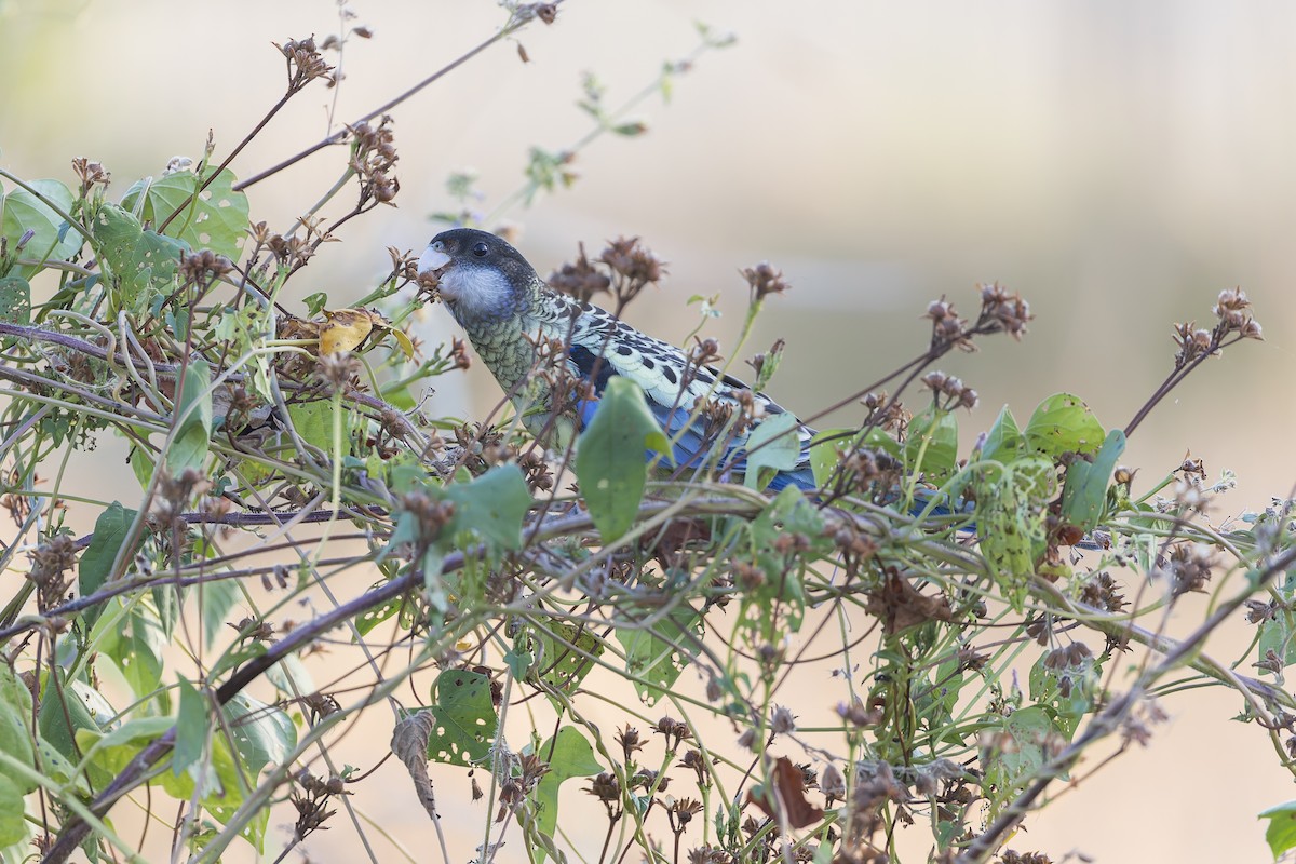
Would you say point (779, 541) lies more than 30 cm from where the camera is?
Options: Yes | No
Yes
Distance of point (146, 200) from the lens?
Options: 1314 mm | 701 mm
701 mm
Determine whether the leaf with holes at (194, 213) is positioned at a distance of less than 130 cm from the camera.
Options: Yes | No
Yes
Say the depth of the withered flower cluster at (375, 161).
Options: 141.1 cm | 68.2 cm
68.2 cm
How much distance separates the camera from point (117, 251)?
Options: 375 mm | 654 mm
654 mm
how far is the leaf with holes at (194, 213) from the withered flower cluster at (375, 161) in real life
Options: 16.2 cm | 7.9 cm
7.9 cm
